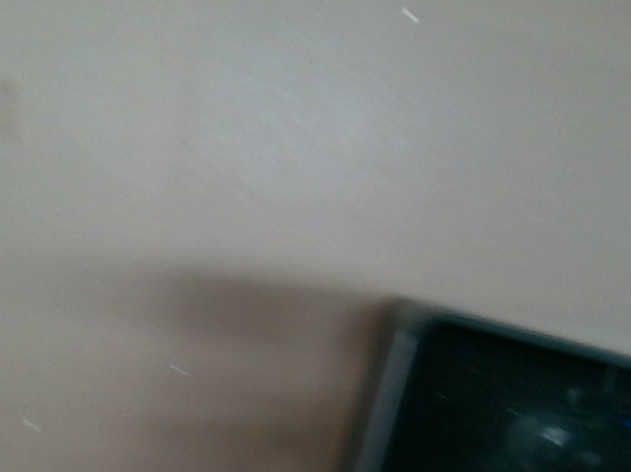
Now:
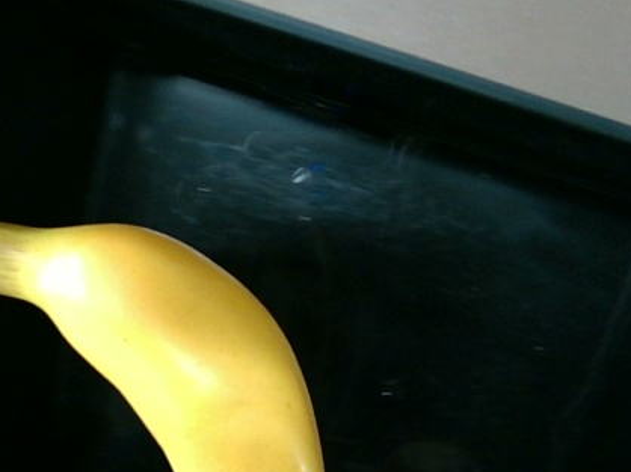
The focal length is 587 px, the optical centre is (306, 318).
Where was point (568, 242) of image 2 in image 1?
out of view
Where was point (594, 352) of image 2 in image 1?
out of view
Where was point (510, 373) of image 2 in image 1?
out of view
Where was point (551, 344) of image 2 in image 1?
out of view
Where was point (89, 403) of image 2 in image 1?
out of view
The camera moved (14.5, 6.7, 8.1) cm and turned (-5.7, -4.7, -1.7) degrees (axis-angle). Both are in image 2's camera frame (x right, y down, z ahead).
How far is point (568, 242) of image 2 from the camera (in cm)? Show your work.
In image 1: out of view, so can't triangulate
Depth ≈ 24.9 cm
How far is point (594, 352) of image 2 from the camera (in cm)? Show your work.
In image 1: out of view, so can't triangulate
Depth ≈ 26.4 cm
